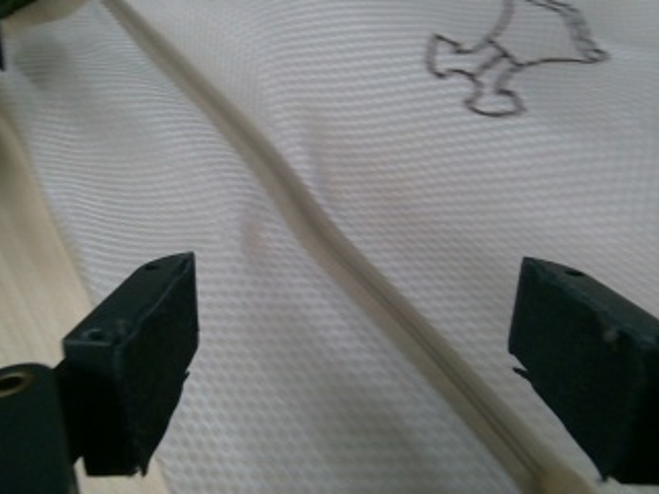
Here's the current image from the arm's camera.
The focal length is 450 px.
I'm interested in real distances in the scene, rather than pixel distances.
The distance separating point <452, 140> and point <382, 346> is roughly 9.0 cm.
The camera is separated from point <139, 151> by 20.1 cm.
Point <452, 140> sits 18.3 cm from the camera.
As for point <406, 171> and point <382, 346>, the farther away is point <406, 171>.
